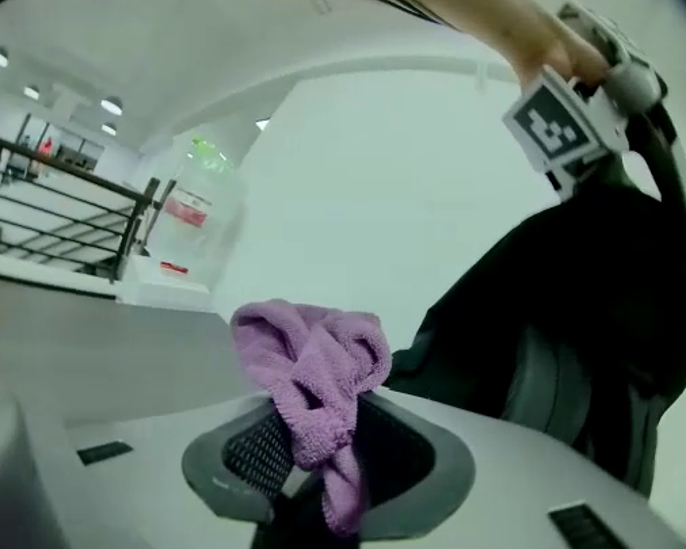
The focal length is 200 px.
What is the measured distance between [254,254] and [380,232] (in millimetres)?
491

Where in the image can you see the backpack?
[595, 304]

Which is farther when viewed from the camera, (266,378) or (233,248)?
(233,248)

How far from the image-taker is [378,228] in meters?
0.597

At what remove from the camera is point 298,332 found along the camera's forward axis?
89 millimetres

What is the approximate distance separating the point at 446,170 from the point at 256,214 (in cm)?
71.9

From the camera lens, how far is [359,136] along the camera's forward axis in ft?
2.284

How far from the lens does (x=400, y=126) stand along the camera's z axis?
64.1 centimetres

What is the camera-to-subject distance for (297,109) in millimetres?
894

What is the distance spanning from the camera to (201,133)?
2.238 meters

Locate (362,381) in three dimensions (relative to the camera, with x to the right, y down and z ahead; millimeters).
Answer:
(9, 48, 85)

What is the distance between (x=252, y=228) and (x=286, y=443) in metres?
0.847

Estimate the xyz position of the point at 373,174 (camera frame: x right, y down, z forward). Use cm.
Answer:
(10.2, -33.0, 64.0)

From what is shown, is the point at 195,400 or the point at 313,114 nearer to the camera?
the point at 195,400

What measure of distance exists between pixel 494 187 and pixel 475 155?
125 millimetres

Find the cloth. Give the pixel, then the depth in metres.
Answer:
[312, 380], 0.075 metres

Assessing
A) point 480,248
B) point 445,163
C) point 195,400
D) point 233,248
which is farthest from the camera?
point 233,248

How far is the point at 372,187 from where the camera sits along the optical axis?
63.3 cm

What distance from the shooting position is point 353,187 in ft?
2.161
